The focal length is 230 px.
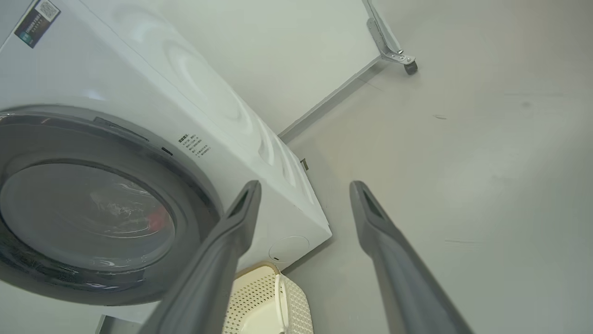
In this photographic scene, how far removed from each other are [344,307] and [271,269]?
0.17 m

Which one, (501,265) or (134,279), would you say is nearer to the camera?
(501,265)

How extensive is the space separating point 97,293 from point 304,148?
2.492 ft

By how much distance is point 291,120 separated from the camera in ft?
3.30

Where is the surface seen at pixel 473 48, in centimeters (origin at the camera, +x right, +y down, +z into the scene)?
(59.2, -38.4, 73.4)

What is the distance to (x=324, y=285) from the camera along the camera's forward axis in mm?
530

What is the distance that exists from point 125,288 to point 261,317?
0.32m

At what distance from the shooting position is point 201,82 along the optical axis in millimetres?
471

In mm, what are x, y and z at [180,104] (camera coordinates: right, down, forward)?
(-166, -88, 330)

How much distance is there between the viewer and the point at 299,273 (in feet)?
1.93

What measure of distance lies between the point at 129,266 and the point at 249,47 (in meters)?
0.73

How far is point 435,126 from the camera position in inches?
24.96

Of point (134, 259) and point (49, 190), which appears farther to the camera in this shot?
point (134, 259)

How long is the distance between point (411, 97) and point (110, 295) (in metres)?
0.97

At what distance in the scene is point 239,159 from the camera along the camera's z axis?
0.40m

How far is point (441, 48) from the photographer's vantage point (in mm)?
836

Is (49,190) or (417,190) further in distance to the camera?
(417,190)

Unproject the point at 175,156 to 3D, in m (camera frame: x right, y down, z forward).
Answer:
(-0.190, -0.013, 0.362)

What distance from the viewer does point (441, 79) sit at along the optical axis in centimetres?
74.0

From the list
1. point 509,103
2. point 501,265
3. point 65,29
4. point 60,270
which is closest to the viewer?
point 65,29

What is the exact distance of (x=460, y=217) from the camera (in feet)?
1.49

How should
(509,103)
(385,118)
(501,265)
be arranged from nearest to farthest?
1. (501,265)
2. (509,103)
3. (385,118)

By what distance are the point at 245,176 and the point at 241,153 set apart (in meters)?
0.04
